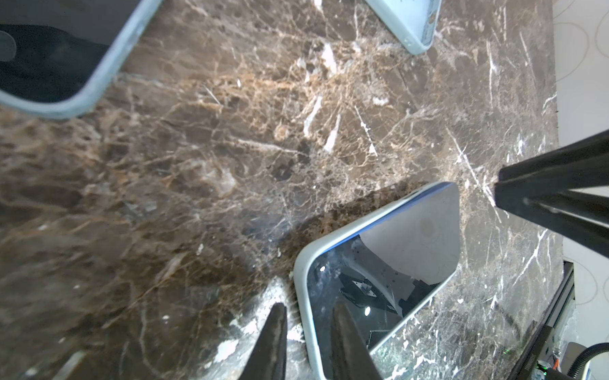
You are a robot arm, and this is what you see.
**Question:** What distance is the phone case seen at column 300, row 283 from the camera at?
a: 11.3 cm
b: 19.9 cm
**Answer:** a

**Question:** Does the gap between the lens and the spot at pixel column 395, row 223 exceed 9 cm?
a: Yes
b: No
**Answer:** a

**Question:** How far does the spot at pixel column 133, row 333 lie from the point of view of this shot?
a: 5.5 cm
b: 2.2 cm
c: 8.6 cm
d: 3.5 cm
**Answer:** c

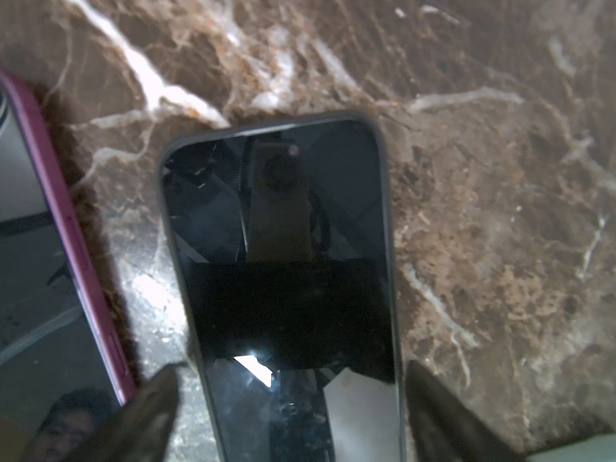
**Question:** What distance is the spot at pixel column 440, row 226 from the camera at?
a: 5.8 cm
b: 10.3 cm
**Answer:** b

**Question:** Does the gap between the lens and the spot at pixel column 380, row 93 exceed 20 cm?
a: Yes
b: No
**Answer:** b

**Question:** How far does the spot at pixel column 536, row 116 lie from the point of view of this shot?
a: 6.4 cm
b: 15.5 cm
c: 9.9 cm
d: 4.1 cm
**Answer:** c

